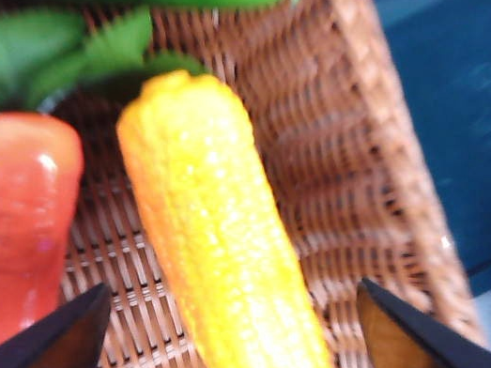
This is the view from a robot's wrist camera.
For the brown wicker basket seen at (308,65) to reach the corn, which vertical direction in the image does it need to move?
down
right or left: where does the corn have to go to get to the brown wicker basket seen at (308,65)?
right
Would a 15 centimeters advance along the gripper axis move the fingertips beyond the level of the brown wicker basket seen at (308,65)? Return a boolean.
true
